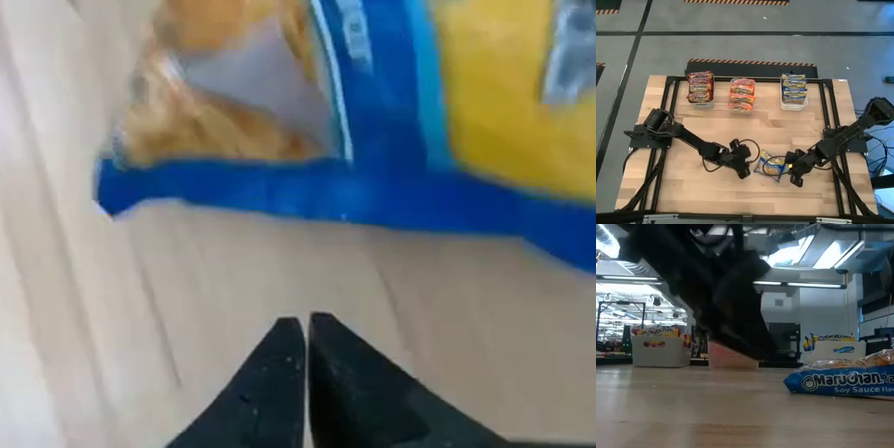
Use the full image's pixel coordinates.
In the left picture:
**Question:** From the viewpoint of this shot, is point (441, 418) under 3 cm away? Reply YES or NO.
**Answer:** NO

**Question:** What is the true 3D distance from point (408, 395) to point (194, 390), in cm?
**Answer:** around 8.4 cm

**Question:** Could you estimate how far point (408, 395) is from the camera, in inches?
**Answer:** around 2.8 in

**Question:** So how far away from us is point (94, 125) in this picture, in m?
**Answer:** around 0.155 m

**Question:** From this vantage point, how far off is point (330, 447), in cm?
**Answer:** around 8.8 cm

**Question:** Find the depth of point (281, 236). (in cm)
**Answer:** around 13.5 cm

